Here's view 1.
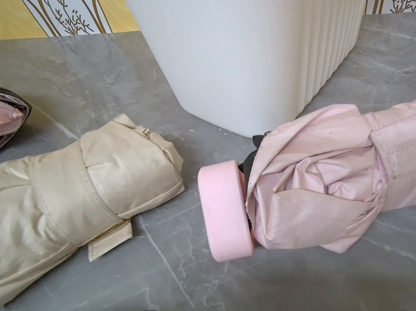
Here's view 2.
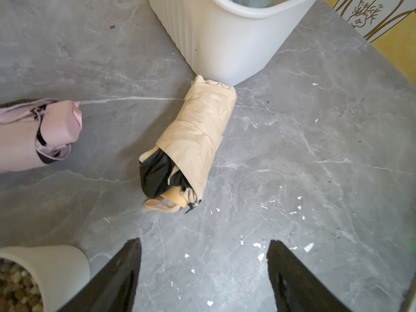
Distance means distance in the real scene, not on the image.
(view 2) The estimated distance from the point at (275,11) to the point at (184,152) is 6 in.
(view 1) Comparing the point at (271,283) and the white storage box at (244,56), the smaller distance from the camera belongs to the point at (271,283).
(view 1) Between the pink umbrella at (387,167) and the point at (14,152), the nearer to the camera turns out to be the pink umbrella at (387,167).
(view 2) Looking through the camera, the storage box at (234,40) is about 7 in away.
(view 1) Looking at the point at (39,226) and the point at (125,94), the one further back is the point at (125,94).
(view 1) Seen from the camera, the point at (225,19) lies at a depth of 6 in.
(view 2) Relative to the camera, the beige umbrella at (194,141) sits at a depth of 7 in.
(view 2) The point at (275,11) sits 6 in from the camera.
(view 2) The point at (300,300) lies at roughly 3 in from the camera.
